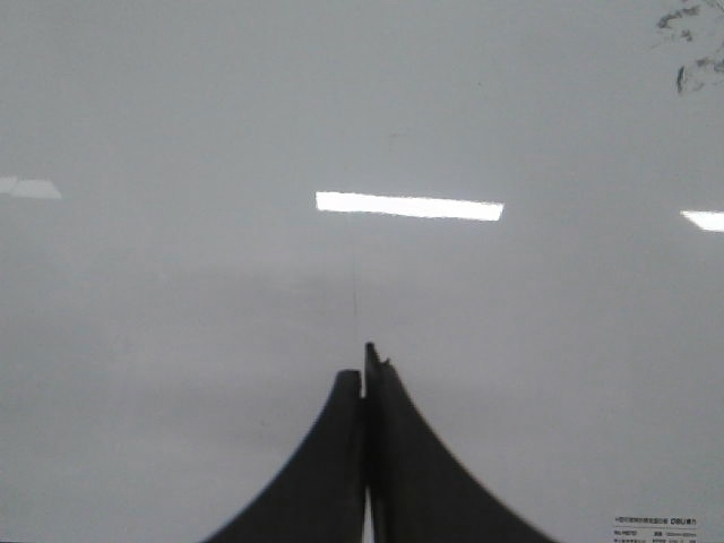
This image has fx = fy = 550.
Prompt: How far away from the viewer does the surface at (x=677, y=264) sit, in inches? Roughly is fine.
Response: 12

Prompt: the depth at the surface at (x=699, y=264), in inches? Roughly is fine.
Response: 12

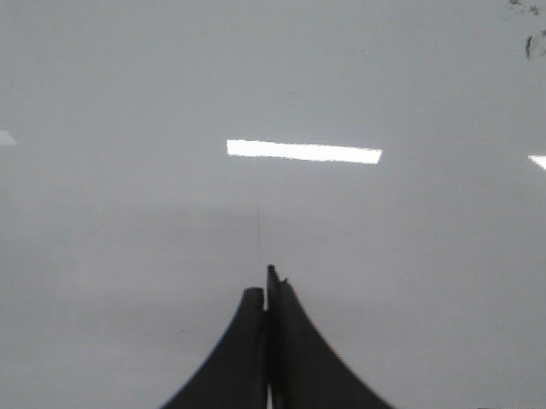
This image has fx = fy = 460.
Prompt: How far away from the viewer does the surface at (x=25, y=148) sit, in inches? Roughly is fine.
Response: 12

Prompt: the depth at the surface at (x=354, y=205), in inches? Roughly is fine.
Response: 12

